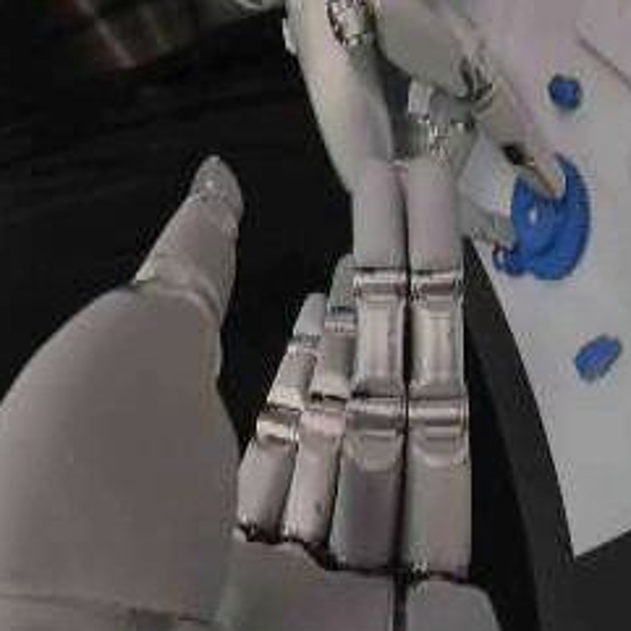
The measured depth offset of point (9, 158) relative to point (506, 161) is 31 in.
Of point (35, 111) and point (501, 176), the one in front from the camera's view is point (501, 176).
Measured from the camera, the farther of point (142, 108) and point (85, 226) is point (142, 108).
